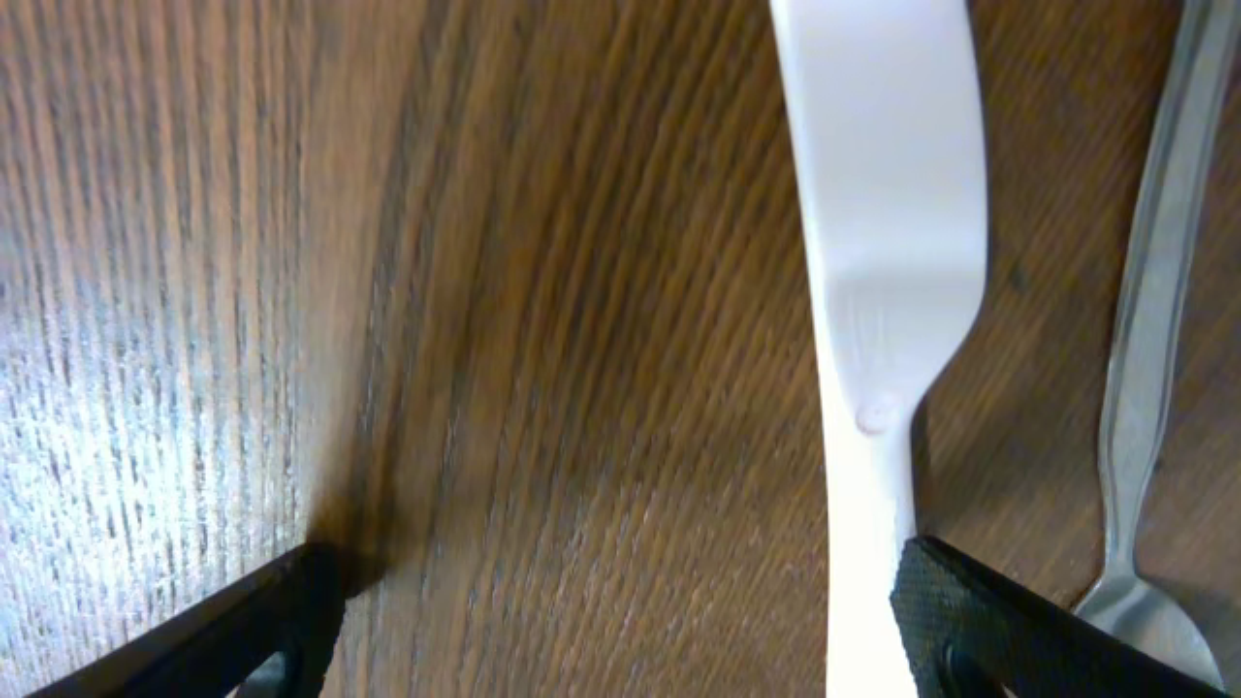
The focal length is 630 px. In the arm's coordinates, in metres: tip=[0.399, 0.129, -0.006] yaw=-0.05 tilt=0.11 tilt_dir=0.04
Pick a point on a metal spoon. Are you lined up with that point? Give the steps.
Metal spoon: at (1127, 607)
Spot straight below the gripper: (612, 547)
Gap right in the picture ≈ 0.095 m
Gap up in the picture ≈ -0.019 m
Picture right, in the arm's axes = (cos(yaw), sin(yaw)) = (cos(-0.05), sin(-0.05)) = (0.999, -0.050)
Picture up, in the arm's axes = (-sin(yaw), cos(yaw)) = (0.050, 0.999)
Move = gap right × picture right + gap up × picture up = 0.095 × (0.999, -0.050) + (-0.019) × (0.050, 0.999) = (0.094, -0.024) m
New position = tip + move = (0.399, 0.129) + (0.094, -0.024) = (0.493, 0.105) m
Length of the move = √(0.094² + (-0.024)²) = 0.097 m
Lined up (within 0.02 m)? 0.097 ≥ 0.02, so no
